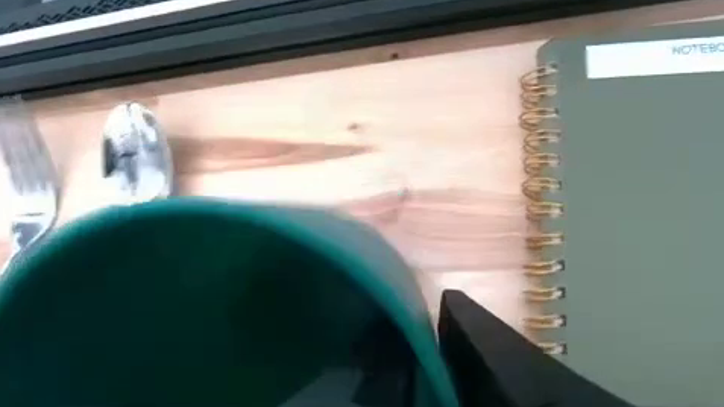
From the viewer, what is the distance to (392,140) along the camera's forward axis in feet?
0.627

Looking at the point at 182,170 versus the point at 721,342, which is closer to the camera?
the point at 721,342

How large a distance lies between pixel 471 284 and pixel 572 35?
0.318ft

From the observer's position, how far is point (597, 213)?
15.4 cm

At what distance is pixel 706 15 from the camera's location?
0.538 ft

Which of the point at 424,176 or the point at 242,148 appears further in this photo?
the point at 242,148

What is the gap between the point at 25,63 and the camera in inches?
9.97

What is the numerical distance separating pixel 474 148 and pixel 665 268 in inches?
2.90

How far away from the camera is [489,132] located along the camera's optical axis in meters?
0.180

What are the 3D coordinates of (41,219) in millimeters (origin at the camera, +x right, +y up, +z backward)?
(-151, -8, -236)

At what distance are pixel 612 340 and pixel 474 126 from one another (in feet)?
0.285

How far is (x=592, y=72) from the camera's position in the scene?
167 millimetres

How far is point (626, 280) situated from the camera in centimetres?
14.5

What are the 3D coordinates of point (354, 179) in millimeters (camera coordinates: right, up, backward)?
(-3, 9, -191)

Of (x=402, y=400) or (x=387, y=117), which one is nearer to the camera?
(x=402, y=400)

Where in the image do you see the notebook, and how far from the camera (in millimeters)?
(709,195), 145 millimeters

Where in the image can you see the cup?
(192, 331)

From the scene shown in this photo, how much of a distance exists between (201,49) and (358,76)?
73 millimetres

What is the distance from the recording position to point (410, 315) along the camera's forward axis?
0.077 m
